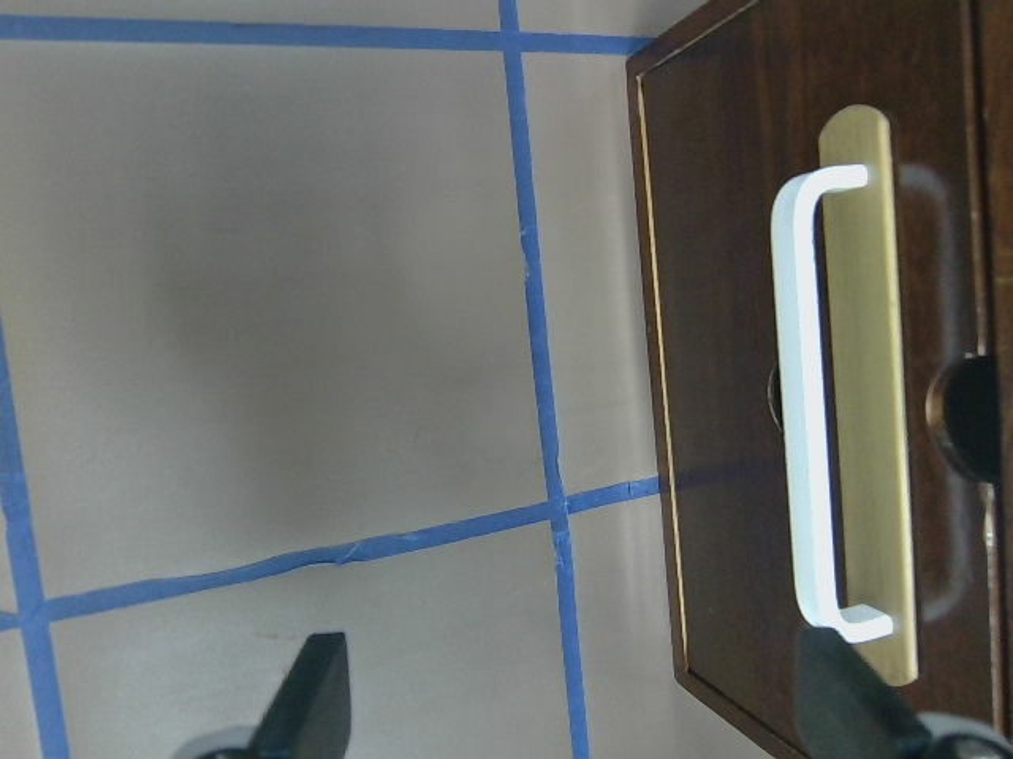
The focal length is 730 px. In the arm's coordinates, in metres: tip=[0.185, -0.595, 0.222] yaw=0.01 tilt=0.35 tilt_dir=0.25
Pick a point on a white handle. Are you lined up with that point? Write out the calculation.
White handle: at (860, 623)
Spot straight below the gripper: (397, 488)
Error right in the picture ≈ 0.134 m
Error up in the picture ≈ -0.033 m
Picture right, in the arm's axes = (cos(yaw), sin(yaw)) = (cos(0.01), sin(0.01)) = (1.000, 0.010)
Picture up, in the arm's axes = (-sin(yaw), cos(yaw)) = (-0.010, 1.000)
Move = error right × picture right + error up × picture up = 0.134 × (1.000, 0.010) + (-0.033) × (-0.010, 1.000) = (0.134, -0.032) m
Target = tip + move = (0.185, -0.595) + (0.134, -0.032) = (0.319, -0.627) m
Distance to move = √(0.134² + (-0.032)²) = 0.138 m
Lined up (within 0.02 m)? 0.138 ≥ 0.02, so no
